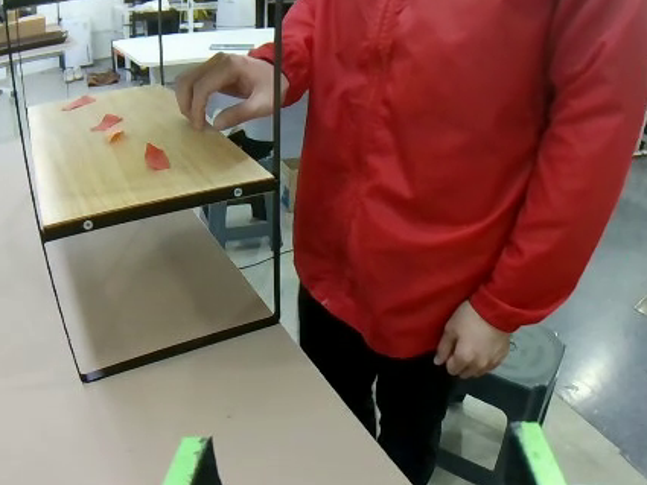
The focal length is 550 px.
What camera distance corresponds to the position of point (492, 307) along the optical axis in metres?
0.518

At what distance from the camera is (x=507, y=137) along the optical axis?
49.0cm

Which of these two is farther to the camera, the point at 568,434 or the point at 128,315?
the point at 568,434

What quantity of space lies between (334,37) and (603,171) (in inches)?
12.23

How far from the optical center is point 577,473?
4.595ft

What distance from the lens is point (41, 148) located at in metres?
0.533

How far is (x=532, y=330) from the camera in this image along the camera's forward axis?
4.269ft

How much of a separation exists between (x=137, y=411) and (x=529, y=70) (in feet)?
1.509

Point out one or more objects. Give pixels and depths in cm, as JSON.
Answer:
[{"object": "shelf", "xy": [113, 187], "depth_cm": 44.9}]

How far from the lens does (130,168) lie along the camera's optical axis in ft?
1.602

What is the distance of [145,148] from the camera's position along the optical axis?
53.5cm

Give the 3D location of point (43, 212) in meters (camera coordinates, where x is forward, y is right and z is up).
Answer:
(0.405, -0.227, 0.028)

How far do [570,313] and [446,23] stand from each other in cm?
197.3

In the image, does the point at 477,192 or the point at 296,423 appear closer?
the point at 296,423

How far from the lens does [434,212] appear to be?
1.772 feet

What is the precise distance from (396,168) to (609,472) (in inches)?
54.97

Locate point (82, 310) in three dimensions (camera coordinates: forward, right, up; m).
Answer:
(0.559, -0.264, -0.071)
